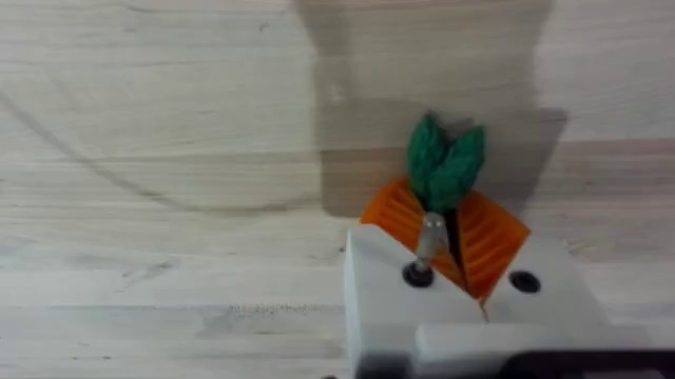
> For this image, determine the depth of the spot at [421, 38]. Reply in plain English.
Judging by eye, the spot at [421, 38] is 4.5 in from the camera.
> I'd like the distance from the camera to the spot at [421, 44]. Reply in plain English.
Seen from the camera, the spot at [421, 44] lies at a depth of 4.5 in.
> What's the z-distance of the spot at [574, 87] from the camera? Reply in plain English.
The camera sees the spot at [574, 87] at a depth of 4.9 in.
